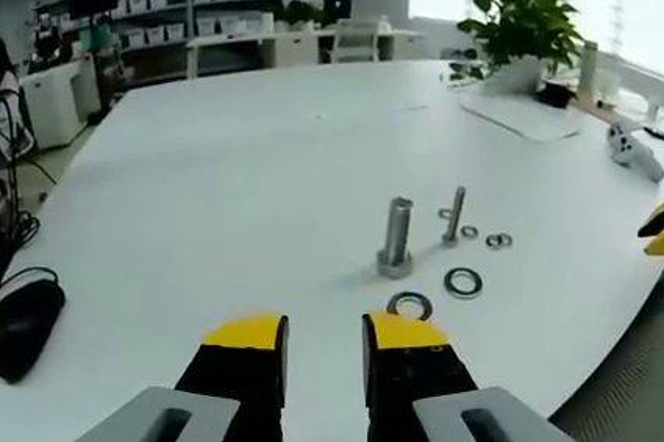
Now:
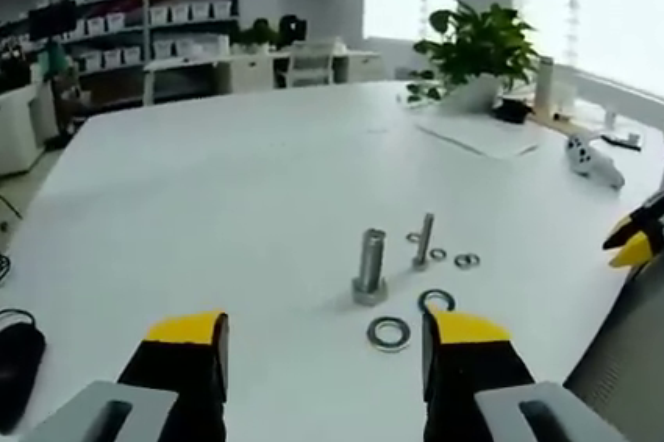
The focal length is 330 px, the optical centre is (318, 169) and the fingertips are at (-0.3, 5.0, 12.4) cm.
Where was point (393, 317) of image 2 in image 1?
[416, 292]
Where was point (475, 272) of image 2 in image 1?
[506, 253]
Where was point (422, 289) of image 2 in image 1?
[450, 267]
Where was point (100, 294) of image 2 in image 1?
[127, 258]
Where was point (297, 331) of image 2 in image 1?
[317, 302]
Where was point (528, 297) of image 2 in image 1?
[559, 283]
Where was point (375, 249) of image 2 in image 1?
[401, 219]
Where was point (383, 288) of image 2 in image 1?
[409, 262]
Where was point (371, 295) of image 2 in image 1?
[395, 268]
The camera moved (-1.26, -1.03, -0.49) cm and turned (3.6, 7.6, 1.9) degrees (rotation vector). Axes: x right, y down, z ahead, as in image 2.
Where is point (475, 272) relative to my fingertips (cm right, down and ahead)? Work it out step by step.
In image 1: (506, 253)
Lens distortion: too large to triangulate
Estimated depth ≈ 30.3 cm
Right of the camera ≈ 16.3 cm
Down from the camera ≈ 10.7 cm
Offset = (right, down, depth) - fingertips = (16.3, 10.7, 30.3) - (-0.3, 5.0, 12.4) = (16.6, 5.7, 17.9) cm
Between the fingers? no
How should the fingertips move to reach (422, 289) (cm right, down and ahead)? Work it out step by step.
In image 1: (450, 267)
Lens distortion: too large to triangulate
Estimated depth ≈ 28.6 cm
Right of the camera ≈ 9.8 cm
Down from the camera ≈ 11.3 cm
Offset = (right, down, depth) - fingertips = (9.8, 11.3, 28.6) - (-0.3, 5.0, 12.4) = (10.1, 6.3, 16.2) cm
Between the fingers? no
